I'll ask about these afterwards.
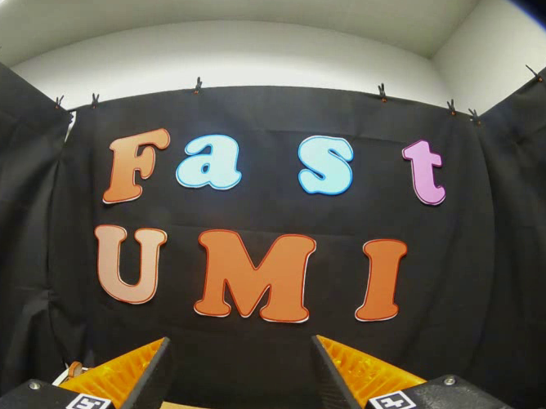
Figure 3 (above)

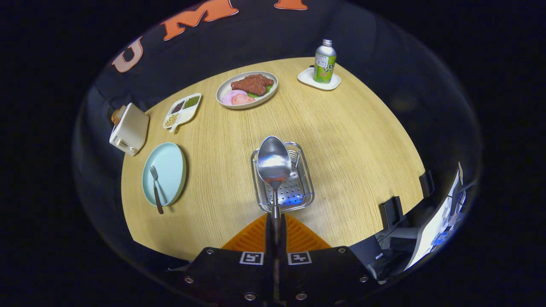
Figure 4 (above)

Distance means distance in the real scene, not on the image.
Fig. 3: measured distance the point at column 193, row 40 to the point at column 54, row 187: 1126 mm.
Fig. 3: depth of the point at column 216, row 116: 941 mm.
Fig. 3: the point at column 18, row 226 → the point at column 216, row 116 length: 936 mm.
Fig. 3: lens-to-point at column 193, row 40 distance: 1166 mm.
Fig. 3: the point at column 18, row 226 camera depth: 688 mm.
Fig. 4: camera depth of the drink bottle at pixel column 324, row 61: 285 mm.
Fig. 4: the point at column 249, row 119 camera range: 355 mm.
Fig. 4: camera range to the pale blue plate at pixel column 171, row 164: 320 mm.
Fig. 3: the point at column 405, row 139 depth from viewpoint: 907 mm.
